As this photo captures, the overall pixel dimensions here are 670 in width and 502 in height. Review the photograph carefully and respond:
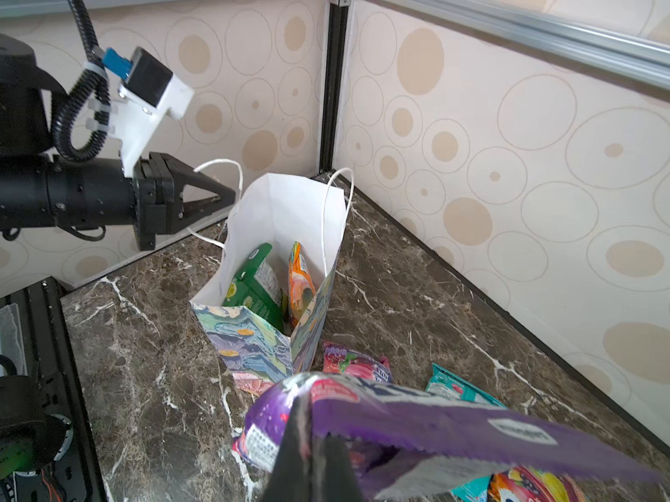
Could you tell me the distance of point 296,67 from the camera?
64.1 cm

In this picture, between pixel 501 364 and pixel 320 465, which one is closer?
pixel 320 465

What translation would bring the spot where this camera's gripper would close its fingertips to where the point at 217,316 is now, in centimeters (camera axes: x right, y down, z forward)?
(-11.0, 1.2, 18.1)

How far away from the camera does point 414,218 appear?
73.8 cm

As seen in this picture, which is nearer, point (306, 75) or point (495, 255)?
point (495, 255)

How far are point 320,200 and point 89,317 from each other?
0.496m

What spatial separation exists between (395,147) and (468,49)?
0.230 m

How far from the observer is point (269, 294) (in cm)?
42.7

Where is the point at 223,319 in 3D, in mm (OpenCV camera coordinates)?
(-116, 66, 281)

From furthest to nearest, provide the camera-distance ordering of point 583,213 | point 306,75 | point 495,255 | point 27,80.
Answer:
1. point 306,75
2. point 495,255
3. point 583,213
4. point 27,80

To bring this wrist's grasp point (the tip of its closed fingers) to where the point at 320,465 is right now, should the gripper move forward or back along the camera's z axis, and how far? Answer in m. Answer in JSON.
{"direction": "back", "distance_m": 0.030}

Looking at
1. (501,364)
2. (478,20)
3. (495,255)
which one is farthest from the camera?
(495,255)

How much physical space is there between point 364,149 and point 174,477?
2.428 feet

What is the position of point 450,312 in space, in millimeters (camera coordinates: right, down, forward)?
(236, 120, 605)

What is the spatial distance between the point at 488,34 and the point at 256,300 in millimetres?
527

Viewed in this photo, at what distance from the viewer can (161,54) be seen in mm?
453

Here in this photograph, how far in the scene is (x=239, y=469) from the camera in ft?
1.318

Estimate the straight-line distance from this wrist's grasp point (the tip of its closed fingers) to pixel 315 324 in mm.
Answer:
255

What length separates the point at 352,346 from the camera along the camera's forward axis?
53.5cm

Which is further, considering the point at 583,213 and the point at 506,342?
the point at 506,342

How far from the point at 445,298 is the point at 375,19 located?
1.848ft

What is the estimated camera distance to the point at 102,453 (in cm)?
38.9

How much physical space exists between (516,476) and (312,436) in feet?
1.620

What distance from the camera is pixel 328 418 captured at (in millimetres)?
79

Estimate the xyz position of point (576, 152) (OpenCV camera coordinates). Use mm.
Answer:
(356, -138, 446)

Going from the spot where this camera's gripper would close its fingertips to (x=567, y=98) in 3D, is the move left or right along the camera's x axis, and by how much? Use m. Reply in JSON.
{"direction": "right", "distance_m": 0.336}

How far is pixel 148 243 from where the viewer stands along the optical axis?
23.9 centimetres
